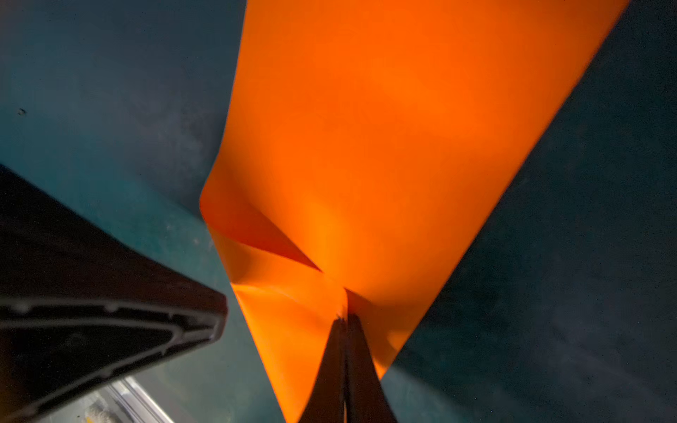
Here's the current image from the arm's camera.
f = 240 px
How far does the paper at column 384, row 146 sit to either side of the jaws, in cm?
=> 1.5 cm to the right.
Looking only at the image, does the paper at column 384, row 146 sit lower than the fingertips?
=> No.
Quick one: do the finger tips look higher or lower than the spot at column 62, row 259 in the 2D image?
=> Lower.
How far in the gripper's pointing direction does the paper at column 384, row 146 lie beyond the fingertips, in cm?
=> 0.9 cm.
